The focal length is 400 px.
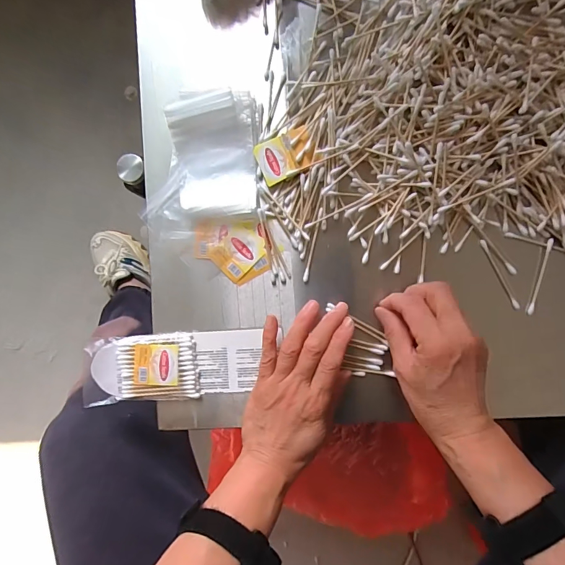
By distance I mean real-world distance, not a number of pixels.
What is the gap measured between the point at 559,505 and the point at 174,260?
0.440 meters

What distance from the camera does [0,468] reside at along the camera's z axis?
0.948 m

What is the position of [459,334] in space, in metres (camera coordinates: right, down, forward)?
(0.133, 0.039, 0.301)

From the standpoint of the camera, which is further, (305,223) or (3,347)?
(3,347)

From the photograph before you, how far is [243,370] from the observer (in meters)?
0.393

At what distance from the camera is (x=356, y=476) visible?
74.7 cm

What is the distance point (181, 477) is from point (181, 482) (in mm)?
14

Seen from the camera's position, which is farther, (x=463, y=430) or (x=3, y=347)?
(x=3, y=347)

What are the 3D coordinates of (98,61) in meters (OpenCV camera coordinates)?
(-0.459, -0.550, 0.996)

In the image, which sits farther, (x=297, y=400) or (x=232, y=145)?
(x=232, y=145)

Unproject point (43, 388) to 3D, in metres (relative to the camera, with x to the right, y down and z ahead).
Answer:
(-0.567, 0.251, 0.950)

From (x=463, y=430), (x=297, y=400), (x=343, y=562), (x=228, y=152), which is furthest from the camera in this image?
(x=343, y=562)

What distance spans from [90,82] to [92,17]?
16.3 cm

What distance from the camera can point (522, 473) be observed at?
27.1 centimetres

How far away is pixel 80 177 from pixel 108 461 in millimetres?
739

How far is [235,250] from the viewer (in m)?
0.393

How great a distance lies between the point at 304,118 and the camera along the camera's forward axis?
0.386m

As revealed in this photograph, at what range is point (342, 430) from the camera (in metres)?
0.752

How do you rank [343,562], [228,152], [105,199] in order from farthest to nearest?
1. [105,199]
2. [343,562]
3. [228,152]

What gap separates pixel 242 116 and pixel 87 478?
0.395m

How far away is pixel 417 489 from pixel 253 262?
0.406 metres

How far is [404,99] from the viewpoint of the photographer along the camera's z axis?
361 millimetres

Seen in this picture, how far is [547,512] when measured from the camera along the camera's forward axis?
1.258 ft
